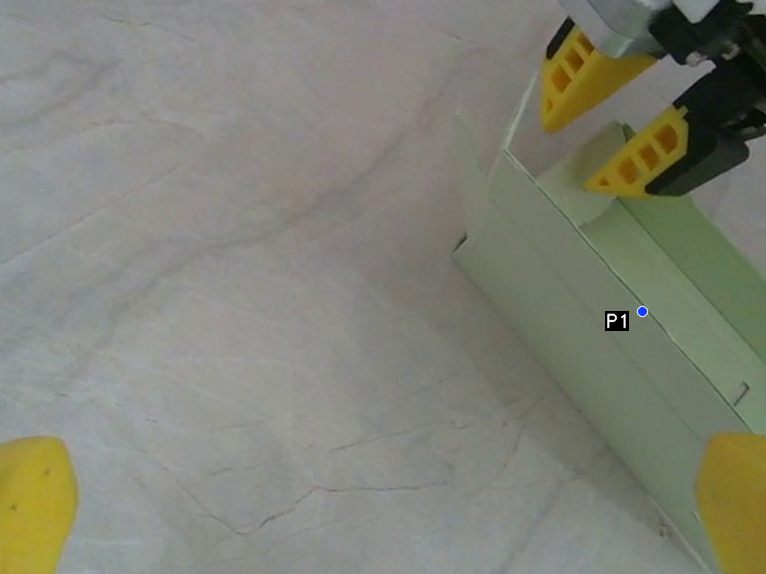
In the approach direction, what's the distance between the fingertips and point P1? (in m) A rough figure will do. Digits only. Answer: 0.11
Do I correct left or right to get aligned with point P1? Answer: right
